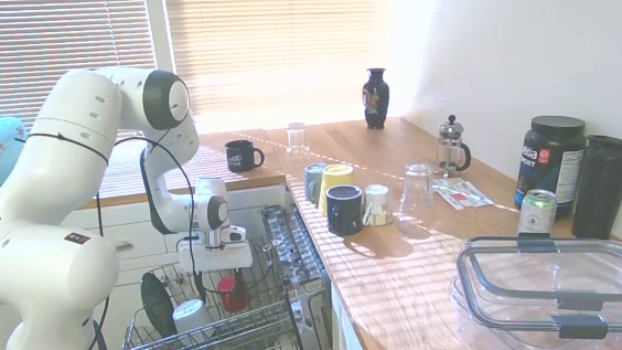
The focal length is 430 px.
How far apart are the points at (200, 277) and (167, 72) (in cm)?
64.4
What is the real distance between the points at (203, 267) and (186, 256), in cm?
5.4
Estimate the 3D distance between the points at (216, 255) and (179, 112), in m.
0.549
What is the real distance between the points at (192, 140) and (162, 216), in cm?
24.9
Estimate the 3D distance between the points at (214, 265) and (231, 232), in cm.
10.8
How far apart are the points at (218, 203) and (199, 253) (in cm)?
19.3
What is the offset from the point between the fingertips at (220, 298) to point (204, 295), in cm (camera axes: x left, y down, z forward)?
4.0, -1.3, -1.7
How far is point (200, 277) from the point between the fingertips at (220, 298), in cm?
8.6
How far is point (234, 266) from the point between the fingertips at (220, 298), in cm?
10.5
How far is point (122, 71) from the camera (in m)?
0.727
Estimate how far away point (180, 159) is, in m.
0.909
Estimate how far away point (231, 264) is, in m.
1.187
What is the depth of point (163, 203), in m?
1.047
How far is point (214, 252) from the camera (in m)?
1.181
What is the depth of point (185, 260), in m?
1.174
